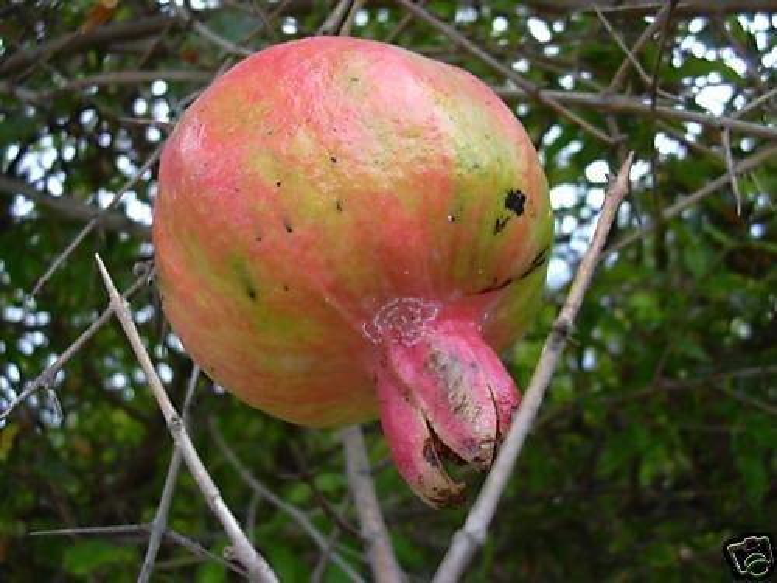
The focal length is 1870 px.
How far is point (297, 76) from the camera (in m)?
0.417
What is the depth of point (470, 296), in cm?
42.6
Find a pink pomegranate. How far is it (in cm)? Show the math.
Pixel: (355, 247)
Edges: (247, 61), (485, 467)
Apparent span = √((485 - 247)² + (467 - 61)²) = 471 px
Physical span ≈ 10.4 cm
Distance = focal length × physical span / apparent span = 1870 × 10.4 / 471 = 41.3 cm
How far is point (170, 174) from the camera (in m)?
0.426
